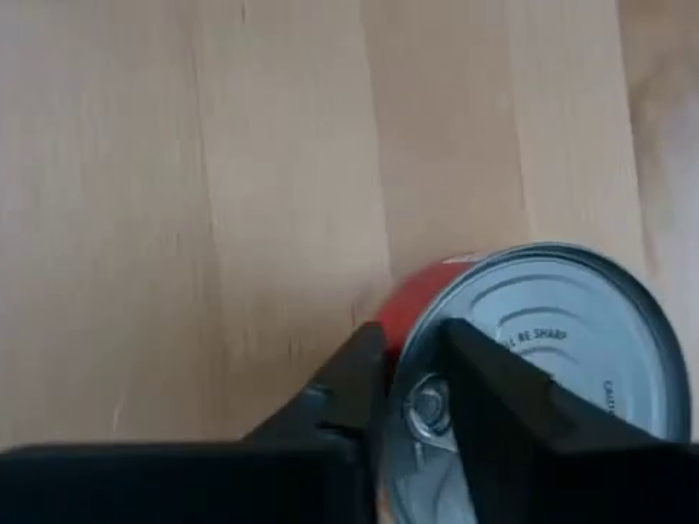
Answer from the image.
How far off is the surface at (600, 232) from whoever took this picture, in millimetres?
Close to 134 mm.

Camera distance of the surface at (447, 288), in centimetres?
9.6 cm.

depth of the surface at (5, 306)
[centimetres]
Depth: 9.8 cm.

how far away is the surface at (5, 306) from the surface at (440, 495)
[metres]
Roughly 0.097 m.

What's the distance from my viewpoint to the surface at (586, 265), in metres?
Somewhere near 0.102 m.

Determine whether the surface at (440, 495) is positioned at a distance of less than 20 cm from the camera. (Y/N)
Y.

